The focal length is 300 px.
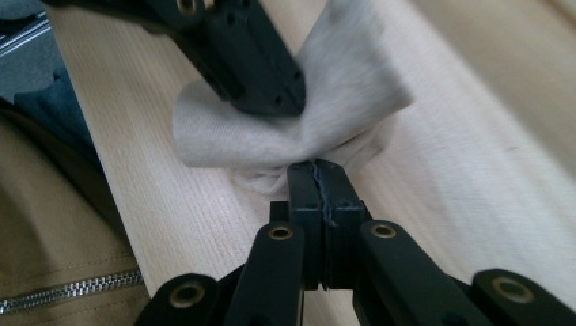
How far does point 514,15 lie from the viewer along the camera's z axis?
13.1 centimetres

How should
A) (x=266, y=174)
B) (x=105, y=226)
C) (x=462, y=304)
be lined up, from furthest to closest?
(x=105, y=226) > (x=266, y=174) > (x=462, y=304)

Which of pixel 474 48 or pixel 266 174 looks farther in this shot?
pixel 474 48

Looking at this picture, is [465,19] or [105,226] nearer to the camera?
[465,19]

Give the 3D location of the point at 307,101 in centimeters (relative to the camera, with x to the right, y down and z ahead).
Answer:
(0.6, -1.8, 8.7)

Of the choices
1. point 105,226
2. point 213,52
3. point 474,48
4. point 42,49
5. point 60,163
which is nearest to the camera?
point 213,52

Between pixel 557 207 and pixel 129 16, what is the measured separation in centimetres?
15.2

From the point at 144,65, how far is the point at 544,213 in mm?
190

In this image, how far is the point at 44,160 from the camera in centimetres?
17.0

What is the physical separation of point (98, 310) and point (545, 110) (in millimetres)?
219

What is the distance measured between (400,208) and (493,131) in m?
0.050

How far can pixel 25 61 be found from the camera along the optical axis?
100.9 centimetres

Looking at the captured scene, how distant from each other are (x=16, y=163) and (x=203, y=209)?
0.119 m

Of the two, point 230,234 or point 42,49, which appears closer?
point 230,234

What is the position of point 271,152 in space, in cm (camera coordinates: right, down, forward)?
(-0.5, -0.3, 9.0)

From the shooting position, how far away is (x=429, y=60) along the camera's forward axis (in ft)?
0.431

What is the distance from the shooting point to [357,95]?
0.078m

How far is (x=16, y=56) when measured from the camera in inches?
40.18

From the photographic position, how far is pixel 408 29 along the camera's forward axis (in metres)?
0.137

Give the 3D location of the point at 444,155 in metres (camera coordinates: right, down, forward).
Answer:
(0.064, -0.003, 0.120)

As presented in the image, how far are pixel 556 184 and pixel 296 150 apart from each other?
103 mm

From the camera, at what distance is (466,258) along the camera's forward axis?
0.110 meters

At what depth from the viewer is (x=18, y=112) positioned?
0.227 meters
